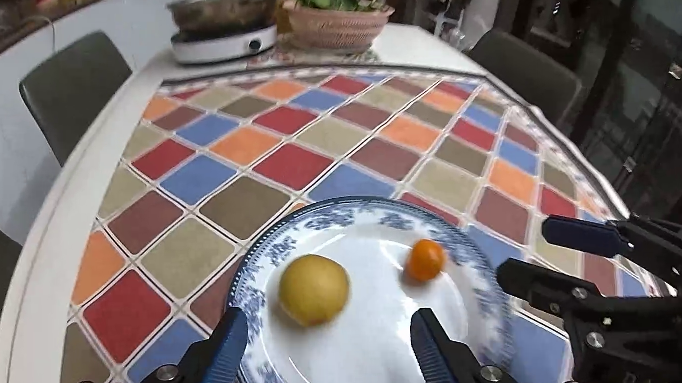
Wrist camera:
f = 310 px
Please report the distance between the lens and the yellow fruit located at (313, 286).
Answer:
The yellow fruit located at (313, 286) lies at roughly 18.9cm from the camera.
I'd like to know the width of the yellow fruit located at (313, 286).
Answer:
The estimated width of the yellow fruit located at (313, 286) is 4.4cm.
